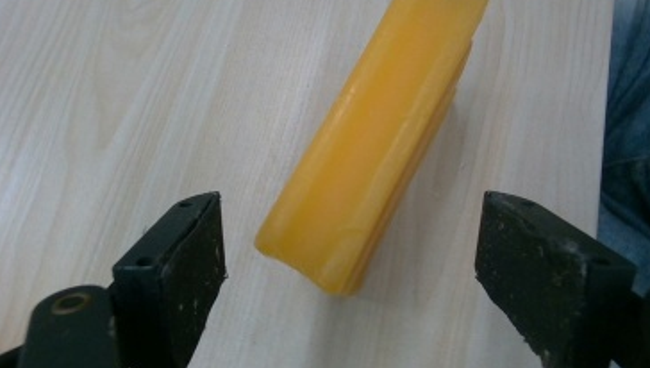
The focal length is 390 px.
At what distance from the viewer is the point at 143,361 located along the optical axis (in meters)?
0.070

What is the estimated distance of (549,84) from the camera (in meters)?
0.192

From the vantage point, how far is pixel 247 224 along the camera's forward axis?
0.188m

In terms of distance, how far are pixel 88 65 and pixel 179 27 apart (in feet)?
0.193

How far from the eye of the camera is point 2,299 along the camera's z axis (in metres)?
0.190

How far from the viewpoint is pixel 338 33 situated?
215 millimetres

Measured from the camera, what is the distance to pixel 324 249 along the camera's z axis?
4.49 inches

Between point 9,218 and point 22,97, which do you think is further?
point 22,97

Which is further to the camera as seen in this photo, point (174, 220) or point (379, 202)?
point (379, 202)

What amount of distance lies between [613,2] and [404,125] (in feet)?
0.544

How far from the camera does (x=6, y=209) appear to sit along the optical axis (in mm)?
205

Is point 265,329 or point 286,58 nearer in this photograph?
point 265,329

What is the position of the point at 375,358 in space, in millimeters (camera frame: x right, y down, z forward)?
(22, 74, 164)

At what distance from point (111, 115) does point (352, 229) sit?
0.560ft

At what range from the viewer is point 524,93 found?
7.56 inches

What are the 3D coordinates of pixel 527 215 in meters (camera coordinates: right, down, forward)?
(0.044, 0.007, 0.084)

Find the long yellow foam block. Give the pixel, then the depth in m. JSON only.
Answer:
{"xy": [374, 138], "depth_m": 0.122}

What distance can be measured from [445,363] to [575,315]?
0.347 feet
